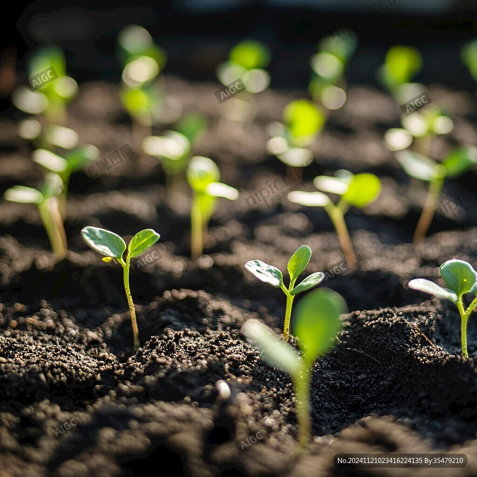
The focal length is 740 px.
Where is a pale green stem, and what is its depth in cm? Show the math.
Position in the image: (130, 301)
Edge pixels: (121, 258), (138, 349)
Apparent size = sqrt((138 - 121)^2 + (349 - 258)^2) = 93 px
Physical size: about 3.4 cm
Distance = focal length * physical size / apparent size = 740 * 3.4 / 93 = 27.1 cm
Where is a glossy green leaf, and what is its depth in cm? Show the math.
Position in the image: (318, 321)
Edge pixels: (307, 360), (327, 288)
Apparent size = sqrt((327 - 307)^2 + (360 - 288)^2) = 75 px
Physical size: about 2.4 cm
Distance = focal length * physical size / apparent size = 740 * 2.4 / 75 = 23.7 cm
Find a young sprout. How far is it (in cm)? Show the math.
Position in the image: (310, 344)
Edge pixels: (300, 445), (313, 291)
Apparent size = sqrt((313 - 300)^2 + (445 - 291)^2) = 155 px
Physical size: about 5.0 cm
Distance = focal length * physical size / apparent size = 740 * 5.0 / 155 = 23.9 cm
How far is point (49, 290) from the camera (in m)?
0.313
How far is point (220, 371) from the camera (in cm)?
25.7
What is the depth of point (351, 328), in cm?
28.9
